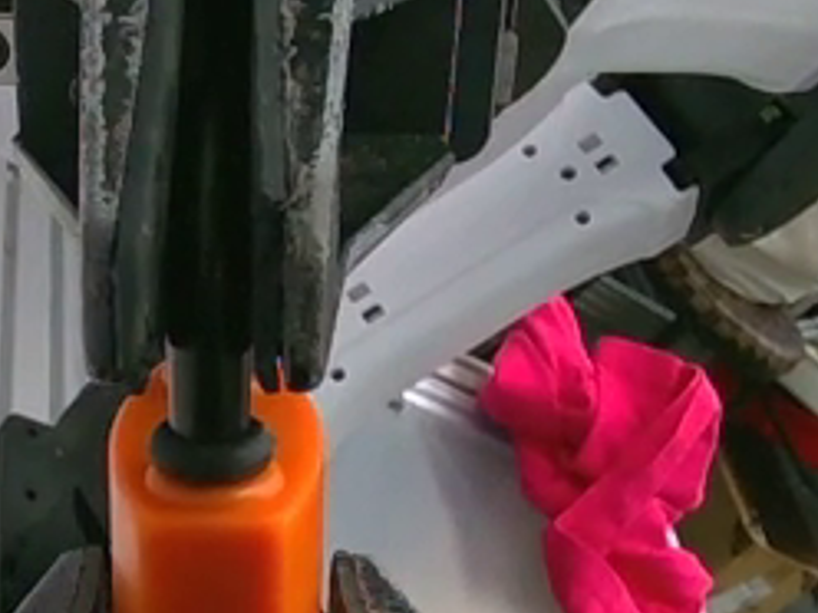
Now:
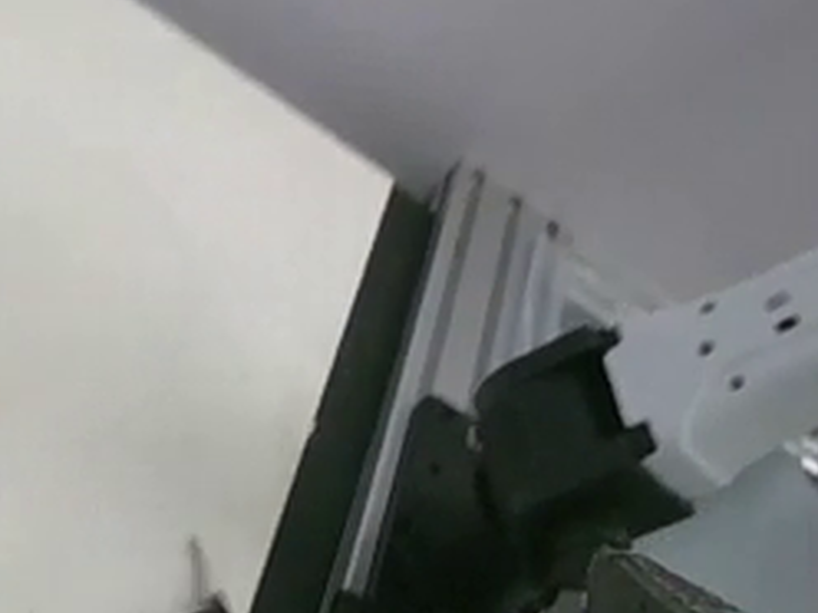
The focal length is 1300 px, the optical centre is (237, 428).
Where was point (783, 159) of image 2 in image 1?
hidden
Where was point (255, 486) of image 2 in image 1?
out of view
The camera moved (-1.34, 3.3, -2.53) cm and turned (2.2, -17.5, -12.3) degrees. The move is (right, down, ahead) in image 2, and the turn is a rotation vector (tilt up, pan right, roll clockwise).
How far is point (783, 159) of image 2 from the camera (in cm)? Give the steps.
Match in image 1: hidden, so can't triangulate
Depth ≈ 75.3 cm
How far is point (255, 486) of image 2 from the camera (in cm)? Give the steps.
Match in image 1: out of view, so can't triangulate
Depth ≈ 58.5 cm
